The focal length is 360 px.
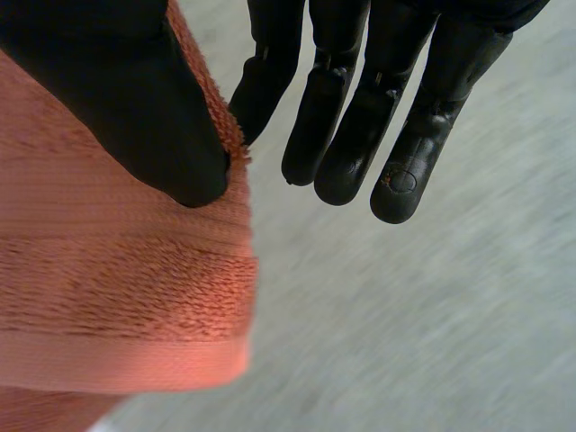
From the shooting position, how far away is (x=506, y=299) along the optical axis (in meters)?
0.598

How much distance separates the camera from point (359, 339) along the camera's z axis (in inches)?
22.70

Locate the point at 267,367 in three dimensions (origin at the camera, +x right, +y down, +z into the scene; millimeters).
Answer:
(-27, 247, 565)

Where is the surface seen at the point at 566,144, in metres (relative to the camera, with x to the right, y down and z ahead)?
(0.474, -0.116, 0.591)

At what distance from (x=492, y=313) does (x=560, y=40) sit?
466 mm

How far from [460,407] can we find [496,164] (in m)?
0.418

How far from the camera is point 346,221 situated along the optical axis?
0.560 meters

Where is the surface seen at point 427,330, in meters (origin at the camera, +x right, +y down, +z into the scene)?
(0.238, 0.196, 0.587)

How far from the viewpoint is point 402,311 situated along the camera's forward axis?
0.581 meters

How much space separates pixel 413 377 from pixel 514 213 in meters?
0.322

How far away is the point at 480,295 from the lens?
59.2 centimetres

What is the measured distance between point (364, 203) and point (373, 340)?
0.739 ft

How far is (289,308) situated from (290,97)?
0.326 meters

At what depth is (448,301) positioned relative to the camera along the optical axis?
0.587 meters

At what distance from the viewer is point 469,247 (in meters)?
0.585

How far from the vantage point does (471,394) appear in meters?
0.603

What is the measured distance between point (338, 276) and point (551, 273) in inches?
14.71

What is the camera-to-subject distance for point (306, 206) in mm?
552
